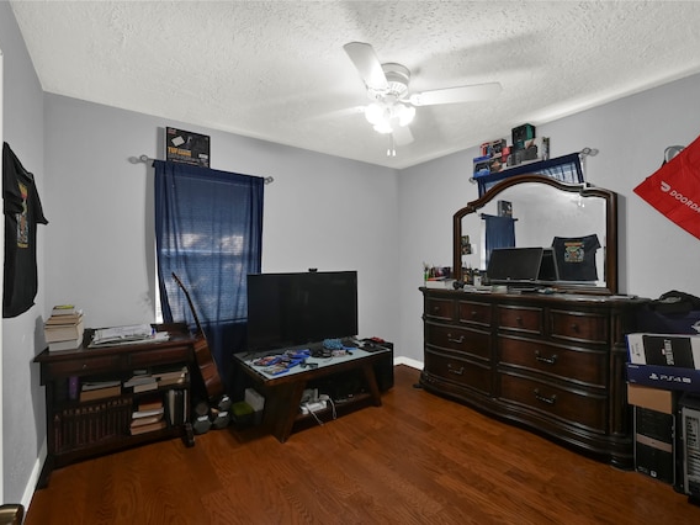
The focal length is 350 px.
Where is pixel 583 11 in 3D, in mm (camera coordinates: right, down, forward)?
(1092, -1173, 1659)

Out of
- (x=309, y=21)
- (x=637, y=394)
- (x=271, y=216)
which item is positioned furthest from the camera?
(x=271, y=216)

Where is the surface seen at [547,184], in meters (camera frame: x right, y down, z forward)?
(1.63, -0.64, 2.92)

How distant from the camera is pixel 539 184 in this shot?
9.75 ft

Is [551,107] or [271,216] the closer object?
[551,107]

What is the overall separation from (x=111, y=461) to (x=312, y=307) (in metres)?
1.70

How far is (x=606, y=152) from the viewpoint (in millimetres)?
2609

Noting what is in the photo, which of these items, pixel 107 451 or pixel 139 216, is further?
pixel 139 216

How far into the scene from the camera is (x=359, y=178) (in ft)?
13.1

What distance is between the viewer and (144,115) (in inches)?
108

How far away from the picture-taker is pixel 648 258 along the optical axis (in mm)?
2418

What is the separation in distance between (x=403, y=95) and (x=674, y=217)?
1.91m

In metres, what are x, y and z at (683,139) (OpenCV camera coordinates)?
(2.13, -0.78, 2.27)

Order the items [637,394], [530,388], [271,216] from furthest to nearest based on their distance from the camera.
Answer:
1. [271,216]
2. [530,388]
3. [637,394]

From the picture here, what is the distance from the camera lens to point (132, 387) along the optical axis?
2384mm

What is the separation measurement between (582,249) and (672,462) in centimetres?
141

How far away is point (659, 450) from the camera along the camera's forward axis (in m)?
2.02

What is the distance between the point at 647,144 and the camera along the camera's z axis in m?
2.41

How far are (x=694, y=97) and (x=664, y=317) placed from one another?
138 cm

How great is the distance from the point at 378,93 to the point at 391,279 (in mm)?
2560

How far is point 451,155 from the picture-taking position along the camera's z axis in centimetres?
374

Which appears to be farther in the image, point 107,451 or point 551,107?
point 551,107

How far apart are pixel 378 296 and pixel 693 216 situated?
2.75 metres
